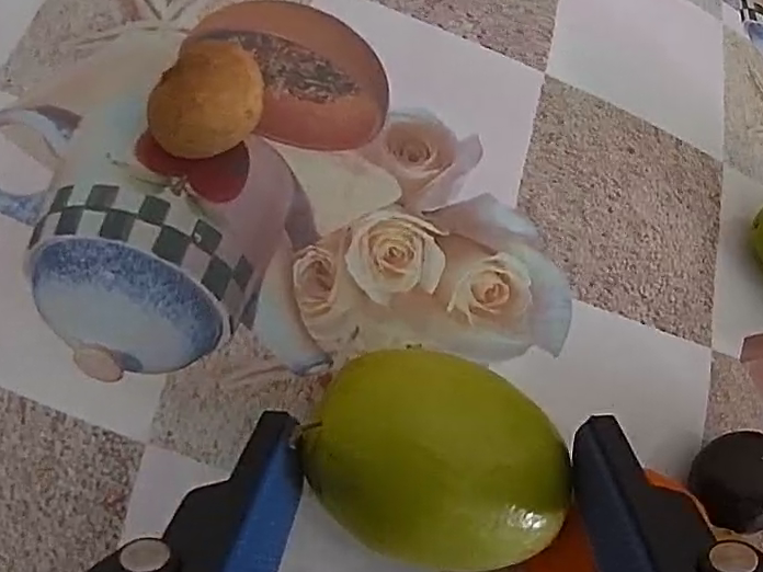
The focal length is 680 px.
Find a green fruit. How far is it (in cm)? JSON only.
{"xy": [428, 455], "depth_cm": 10.4}
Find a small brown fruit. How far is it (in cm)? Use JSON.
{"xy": [202, 109], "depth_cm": 12.7}
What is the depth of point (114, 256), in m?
0.130
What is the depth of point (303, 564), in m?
0.123
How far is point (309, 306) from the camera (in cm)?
14.1
